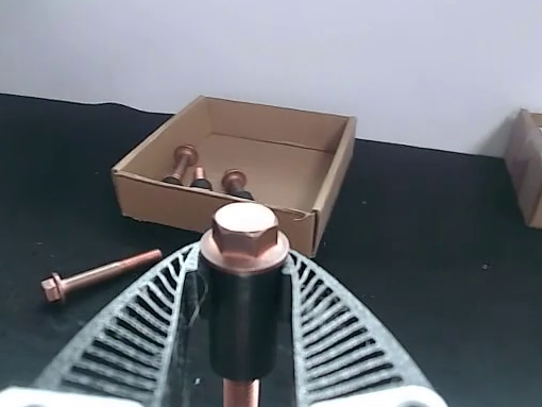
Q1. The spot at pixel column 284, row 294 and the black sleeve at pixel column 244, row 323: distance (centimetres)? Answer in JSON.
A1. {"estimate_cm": 1.2}

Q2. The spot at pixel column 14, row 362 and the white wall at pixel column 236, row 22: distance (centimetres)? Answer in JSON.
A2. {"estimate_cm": 33.7}

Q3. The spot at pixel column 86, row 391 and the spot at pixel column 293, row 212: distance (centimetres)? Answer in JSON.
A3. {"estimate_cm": 23.3}

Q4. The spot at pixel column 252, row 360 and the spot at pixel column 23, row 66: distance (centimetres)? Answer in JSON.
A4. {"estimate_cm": 53.6}

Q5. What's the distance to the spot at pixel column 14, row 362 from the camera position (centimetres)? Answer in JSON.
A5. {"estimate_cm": 26.0}

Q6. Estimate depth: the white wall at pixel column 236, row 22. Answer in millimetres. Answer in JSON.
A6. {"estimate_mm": 451}

